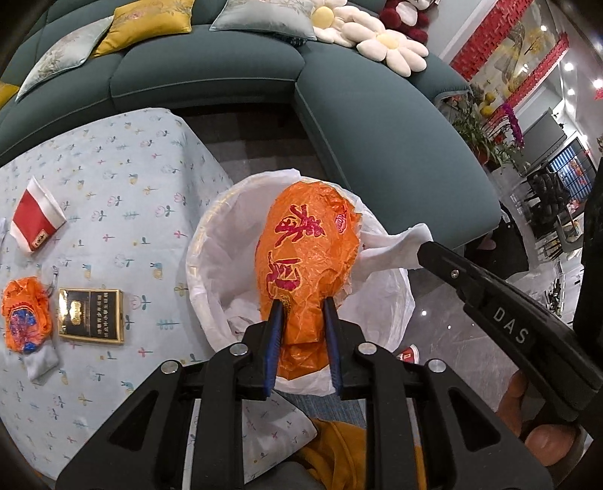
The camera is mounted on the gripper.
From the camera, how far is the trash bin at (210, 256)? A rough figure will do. 24cm
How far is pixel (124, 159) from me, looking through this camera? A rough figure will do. 24cm
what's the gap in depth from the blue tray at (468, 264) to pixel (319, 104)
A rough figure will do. I don't see any blue tray in this image.
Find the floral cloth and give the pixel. (124, 181)
